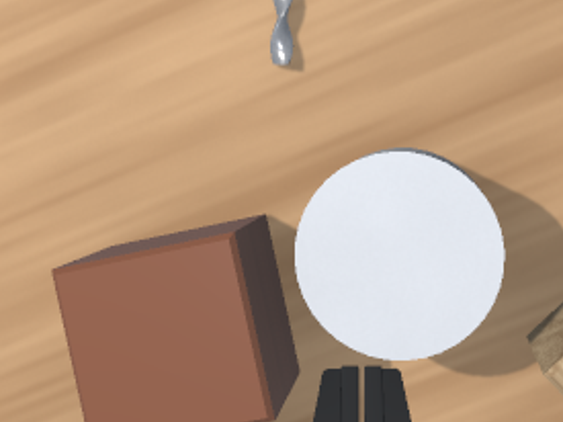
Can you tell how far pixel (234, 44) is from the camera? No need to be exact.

About 22 centimetres from the camera.

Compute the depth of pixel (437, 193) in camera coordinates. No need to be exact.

It's about 19 centimetres away.

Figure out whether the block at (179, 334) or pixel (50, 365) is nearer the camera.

The nearer one is the block at (179, 334).

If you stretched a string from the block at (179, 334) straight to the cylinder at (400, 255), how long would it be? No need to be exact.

The distance is about 5 centimetres.

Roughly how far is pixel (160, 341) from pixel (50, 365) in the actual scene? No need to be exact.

6 centimetres or so.

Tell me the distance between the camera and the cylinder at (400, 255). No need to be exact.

About 19 centimetres from the camera.

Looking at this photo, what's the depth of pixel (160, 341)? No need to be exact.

It's roughly 19 centimetres from the lens.

